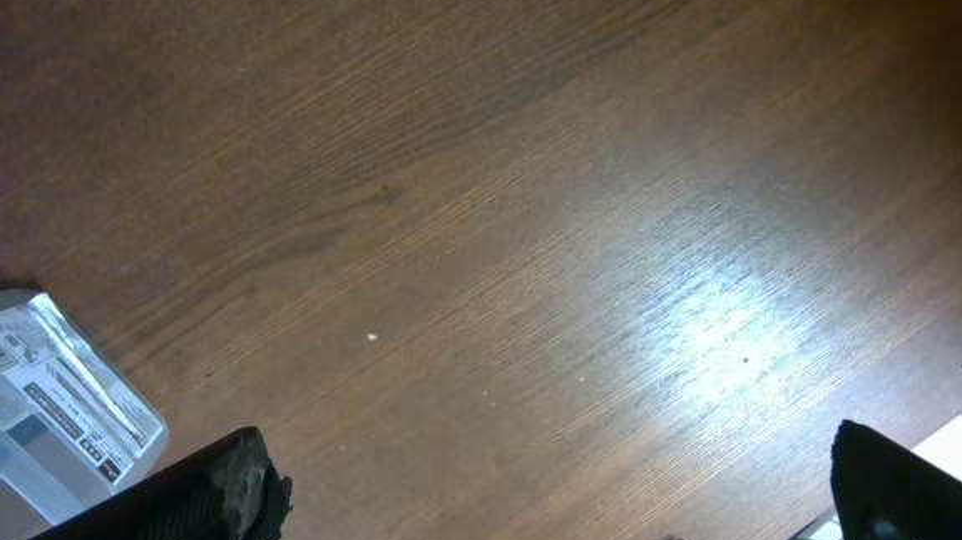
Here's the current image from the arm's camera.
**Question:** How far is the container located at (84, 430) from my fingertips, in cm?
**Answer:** 25.2cm

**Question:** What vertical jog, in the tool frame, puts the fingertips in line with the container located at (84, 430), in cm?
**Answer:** 9.9cm down

